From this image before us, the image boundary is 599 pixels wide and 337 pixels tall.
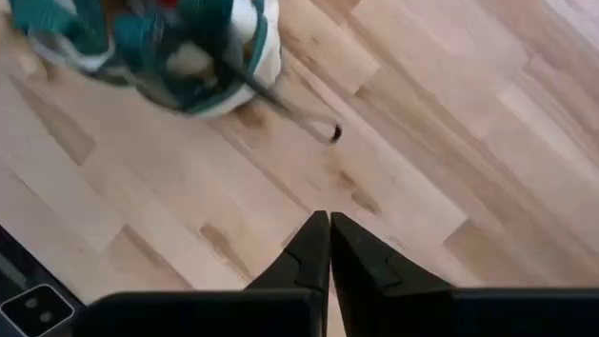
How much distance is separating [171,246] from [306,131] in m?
0.166

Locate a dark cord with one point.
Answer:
[298,112]

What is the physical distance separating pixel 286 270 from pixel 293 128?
0.706 ft

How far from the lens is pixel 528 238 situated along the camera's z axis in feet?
0.834

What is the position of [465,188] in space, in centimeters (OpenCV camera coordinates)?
(14.0, 1.7, 25.8)

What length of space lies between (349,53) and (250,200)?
6.07 inches

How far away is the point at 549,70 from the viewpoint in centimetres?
24.5

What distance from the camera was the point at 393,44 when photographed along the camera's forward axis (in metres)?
0.257

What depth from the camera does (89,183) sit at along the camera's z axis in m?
0.297

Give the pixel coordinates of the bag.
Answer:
(155, 36)

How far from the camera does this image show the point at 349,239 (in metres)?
0.081

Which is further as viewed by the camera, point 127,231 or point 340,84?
point 127,231

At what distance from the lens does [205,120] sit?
0.280 metres

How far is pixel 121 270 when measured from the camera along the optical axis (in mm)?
299

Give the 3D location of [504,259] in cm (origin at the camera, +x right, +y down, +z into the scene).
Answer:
(17.5, 7.8, 25.7)

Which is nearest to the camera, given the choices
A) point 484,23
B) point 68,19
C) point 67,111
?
point 68,19

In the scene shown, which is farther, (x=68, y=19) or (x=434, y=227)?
(x=434, y=227)

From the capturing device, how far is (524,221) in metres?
0.254

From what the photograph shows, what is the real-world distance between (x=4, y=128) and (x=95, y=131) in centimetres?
9.6
